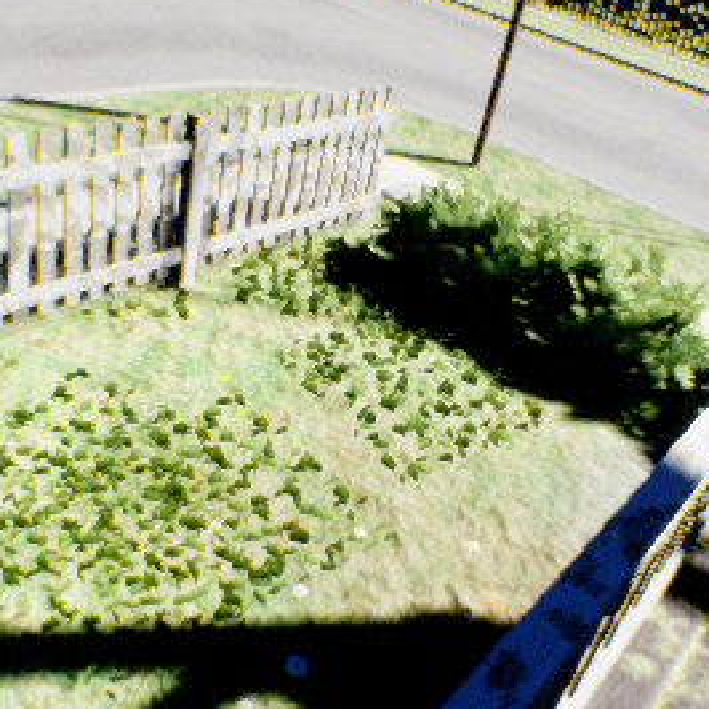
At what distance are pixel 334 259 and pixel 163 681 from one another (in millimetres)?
4443

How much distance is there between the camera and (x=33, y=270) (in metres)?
6.09

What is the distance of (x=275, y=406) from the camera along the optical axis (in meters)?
5.46

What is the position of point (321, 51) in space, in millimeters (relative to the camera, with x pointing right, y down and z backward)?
(-498, -4737, -13677)

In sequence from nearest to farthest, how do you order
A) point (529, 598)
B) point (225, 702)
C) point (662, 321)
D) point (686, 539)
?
point (686, 539)
point (225, 702)
point (529, 598)
point (662, 321)

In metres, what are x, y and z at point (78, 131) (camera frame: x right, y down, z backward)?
(-1.65, -1.33, -5.26)

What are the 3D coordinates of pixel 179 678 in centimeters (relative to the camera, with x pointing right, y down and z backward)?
(-75, 140, -365)

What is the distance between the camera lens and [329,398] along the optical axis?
566 centimetres

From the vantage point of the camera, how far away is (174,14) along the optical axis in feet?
44.9

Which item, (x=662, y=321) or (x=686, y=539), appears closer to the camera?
(x=686, y=539)

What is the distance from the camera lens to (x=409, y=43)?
15630 mm

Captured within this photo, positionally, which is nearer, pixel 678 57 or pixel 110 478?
pixel 110 478

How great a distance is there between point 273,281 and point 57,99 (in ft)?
12.7

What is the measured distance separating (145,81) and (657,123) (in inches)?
341

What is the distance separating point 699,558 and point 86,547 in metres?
2.80

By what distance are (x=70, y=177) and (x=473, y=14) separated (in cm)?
1690

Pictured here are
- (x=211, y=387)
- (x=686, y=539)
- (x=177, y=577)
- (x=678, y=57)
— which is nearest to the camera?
(x=686, y=539)

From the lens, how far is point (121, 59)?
11133 mm

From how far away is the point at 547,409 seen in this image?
6.09 meters

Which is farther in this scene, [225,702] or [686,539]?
[225,702]

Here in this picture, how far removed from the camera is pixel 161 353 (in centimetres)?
571

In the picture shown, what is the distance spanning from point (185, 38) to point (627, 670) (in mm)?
11725

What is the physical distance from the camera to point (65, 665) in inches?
142
